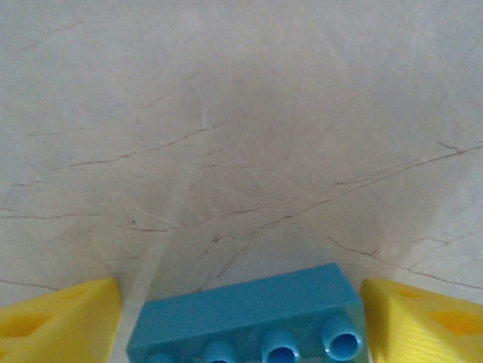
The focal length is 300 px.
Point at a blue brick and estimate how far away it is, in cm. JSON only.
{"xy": [306, 313], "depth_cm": 7.7}
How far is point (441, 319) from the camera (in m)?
0.068
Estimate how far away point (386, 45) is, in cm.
7.7
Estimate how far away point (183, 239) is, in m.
0.090
